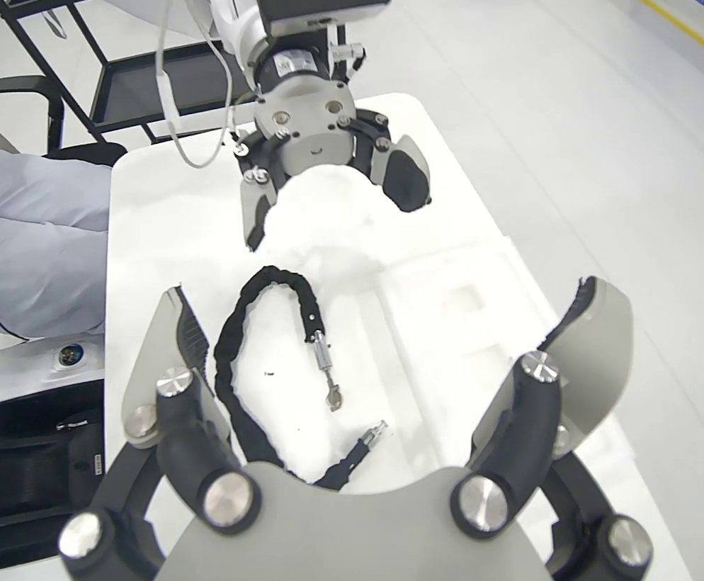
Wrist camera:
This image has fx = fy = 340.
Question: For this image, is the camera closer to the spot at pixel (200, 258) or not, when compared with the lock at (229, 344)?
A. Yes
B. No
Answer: B

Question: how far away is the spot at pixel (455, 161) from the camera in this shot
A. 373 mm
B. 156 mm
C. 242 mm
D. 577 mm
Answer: D

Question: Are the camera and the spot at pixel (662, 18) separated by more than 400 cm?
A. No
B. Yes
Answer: A

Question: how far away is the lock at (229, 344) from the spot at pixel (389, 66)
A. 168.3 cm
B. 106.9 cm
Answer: A

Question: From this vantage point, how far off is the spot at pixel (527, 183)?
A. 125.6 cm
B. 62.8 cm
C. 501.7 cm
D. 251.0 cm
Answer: A

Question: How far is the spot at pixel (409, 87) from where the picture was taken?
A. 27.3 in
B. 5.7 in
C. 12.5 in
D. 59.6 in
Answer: D

